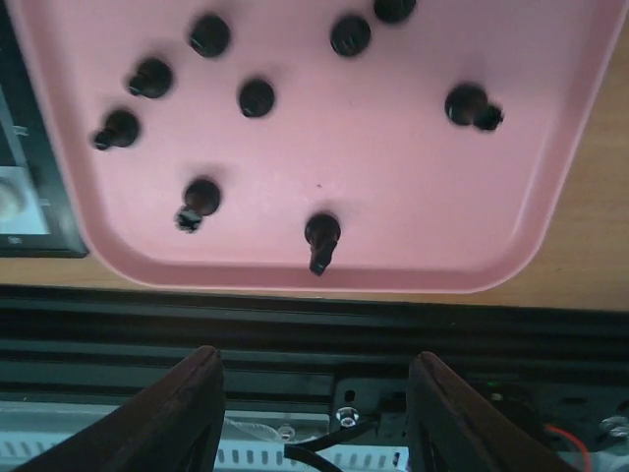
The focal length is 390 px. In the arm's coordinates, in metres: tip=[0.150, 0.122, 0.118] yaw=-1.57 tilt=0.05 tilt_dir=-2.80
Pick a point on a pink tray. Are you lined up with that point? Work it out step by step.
Pink tray: at (442, 206)
Spot straight below the gripper: (317, 203)
Offset right in the picture ≈ 0.061 m
Offset up in the picture ≈ -0.002 m
Picture right, in the arm's axes = (cos(yaw), sin(yaw)) = (cos(-1.57), sin(-1.57)) = (0.001, -1.000)
Picture up, in the arm's axes = (-sin(yaw), cos(yaw)) = (1.000, 0.001)
Move = offset right * picture right + offset up * picture up = 0.061 * (0.001, -1.000) + (-0.002) * (1.000, 0.001) = (-0.002, -0.061) m
Goal = tip + move = (0.150, 0.122) + (-0.002, -0.061) = (0.148, 0.061) m
Distance to move = sqrt((-0.002)^2 + (-0.061)^2) = 0.061 m
Lined up (within 0.02 m)? 0.061 >= 0.02, so no
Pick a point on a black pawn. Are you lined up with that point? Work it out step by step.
Black pawn: at (121, 130)
Spot straight below the gripper: (317, 203)
Offset right in the picture ≈ -0.083 m
Offset up in the picture ≈ 0.038 m
Picture right, in the arm's axes = (cos(yaw), sin(yaw)) = (cos(-1.57), sin(-1.57)) = (0.001, -1.000)
Picture up, in the arm's axes = (-sin(yaw), cos(yaw)) = (1.000, 0.001)
Move = offset right * picture right + offset up * picture up = -0.083 * (0.001, -1.000) + 0.038 * (1.000, 0.001) = (0.038, 0.083) m
Goal = tip + move = (0.150, 0.122) + (0.038, 0.083) = (0.188, 0.205) m
Distance to move = sqrt(0.038^2 + 0.083^2) = 0.091 m
Lined up (within 0.02 m)? 0.091 >= 0.02, so no
